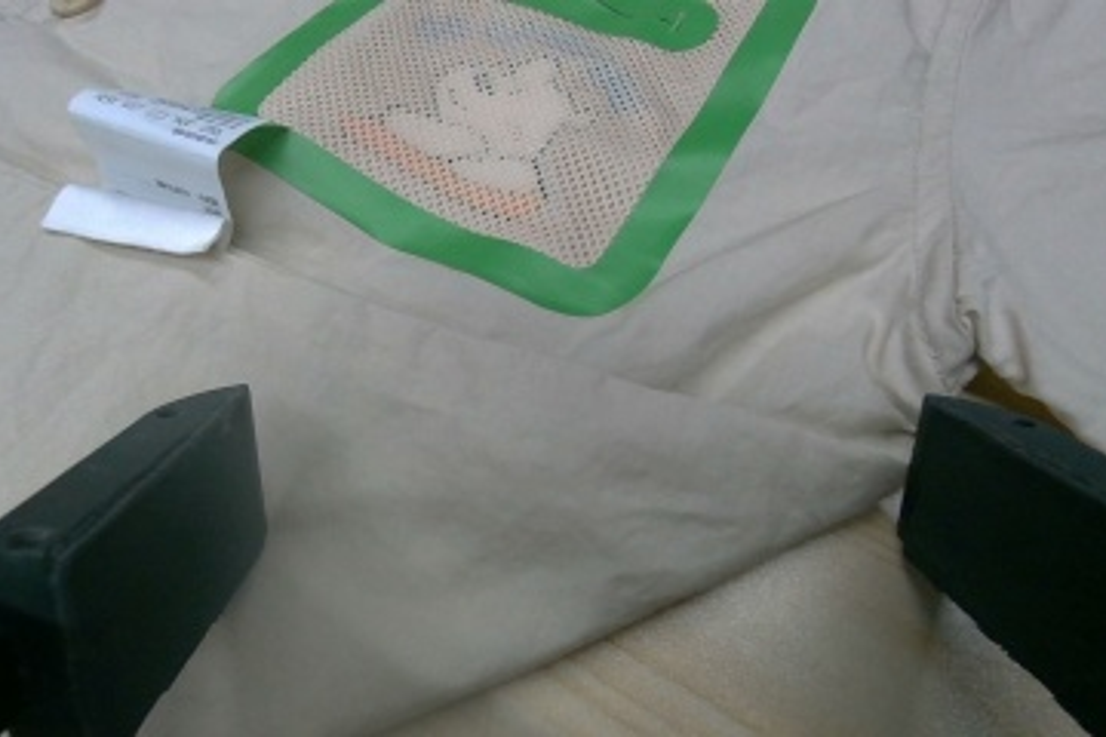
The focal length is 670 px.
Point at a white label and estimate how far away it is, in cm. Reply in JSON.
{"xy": [149, 185], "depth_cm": 11.3}
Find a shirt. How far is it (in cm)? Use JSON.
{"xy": [379, 400], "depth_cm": 10.0}
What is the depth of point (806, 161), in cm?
12.4
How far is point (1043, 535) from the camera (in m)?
0.066
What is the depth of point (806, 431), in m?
0.093
